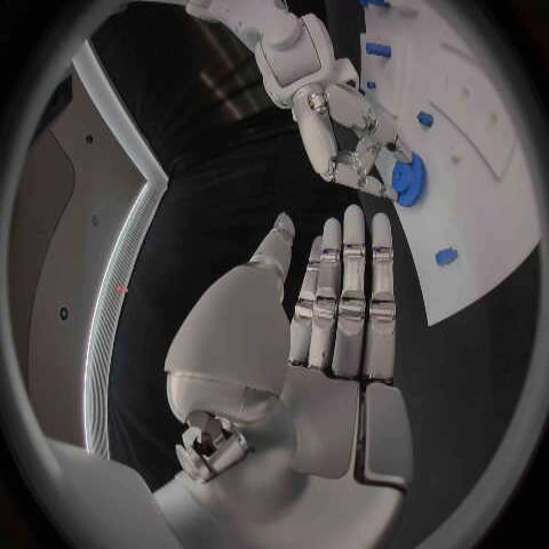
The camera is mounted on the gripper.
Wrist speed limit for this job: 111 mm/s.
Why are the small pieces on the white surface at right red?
The small pieces on the white surface are blue, not red.
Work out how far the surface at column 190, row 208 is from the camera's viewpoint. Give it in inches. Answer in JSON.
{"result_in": 44.7}
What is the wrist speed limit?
The wrist speed limit is 111 mm/s.
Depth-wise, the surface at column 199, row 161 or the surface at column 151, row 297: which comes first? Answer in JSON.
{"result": "surface at column 151, row 297"}
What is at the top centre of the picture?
It is a pale robot arm with a jointed robotic hand.
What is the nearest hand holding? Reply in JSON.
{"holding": null}
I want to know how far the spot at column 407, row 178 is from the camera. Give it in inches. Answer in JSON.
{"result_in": 5.9}
